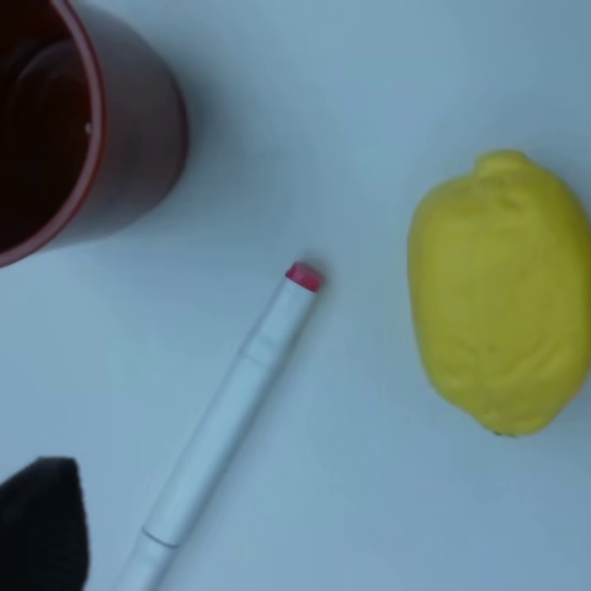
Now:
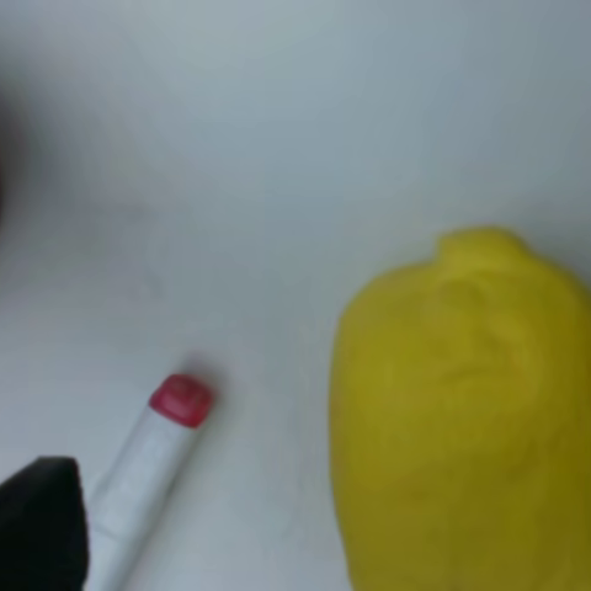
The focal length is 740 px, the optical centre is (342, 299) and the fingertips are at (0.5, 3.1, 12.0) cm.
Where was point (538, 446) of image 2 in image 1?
[537, 257]
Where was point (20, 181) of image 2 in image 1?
[202, 137]
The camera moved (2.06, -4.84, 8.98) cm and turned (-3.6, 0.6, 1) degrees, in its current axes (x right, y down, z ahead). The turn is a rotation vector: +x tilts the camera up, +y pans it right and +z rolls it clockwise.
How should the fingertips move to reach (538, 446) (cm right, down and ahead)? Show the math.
In image 1: (537, 257)
Lens distortion: small
Corrected for the turn = (537, 257) rotated by (3.6, -0.6, -1) degrees = (529, 207)
Parallax in y = 207 − 446 = -239 px
Pixels from centre = 207 − 299 = -92 px
Depth = (focal length × move down − pixels from centre × move ahead) / parallax = (740 × (-4.84) − (-92) × 8.98) / (-239) = (-3581.6 − (-826.16)) / (-239) = -2755.44 / (-239) = 11.5 cm
Right of the camera = (x − centre x) × depth / focal length = (538 − 342) × 11.5 / 740 = 3.0 cm
Down from the camera = (y − centre y) × depth / focal length = (446 − 299) × 11.5 / 740 = 2.3 cm
Offset = (right, down, depth) − fingertips = (3.0, 2.3, 11.5) − (0.5, 3.1, 12.0) = (2.5, -0.8, -0.5) cm
Between the fingers? maybe
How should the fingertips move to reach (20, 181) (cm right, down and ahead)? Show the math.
In image 1: (202, 137)
Lens distortion: small
Corrected for the turn = (202, 137) rotated by (3.6, -0.6, -1) degrees = (188, 90)
Parallax in x = 188 − 20 = 168 px
Pixels from centre = 188 − 342 = -154 px
Depth = (focal length × move right − pixels from centre × move ahead) / parallax = (740 × 2.06 − (-154) × 8.98) / 168 = (1524.4 − (-1382.92)) / 168 = 2907.32 / 168 = 17.3 cm
Right of the camera = (x − centre x) × depth / focal length = (20 − 342) × 17.3 / 740 = -7.5 cm
Down from the camera = (y − centre y) × depth / focal length = (181 − 299) × 17.3 / 740 = -2.8 cm
Offset = (right, down, depth) − fingertips = (-7.5, -2.8, 17.3) − (0.5, 3.1, 12.0) = (-8.0, -5.9, 5.3) cm
Between the fingers? no
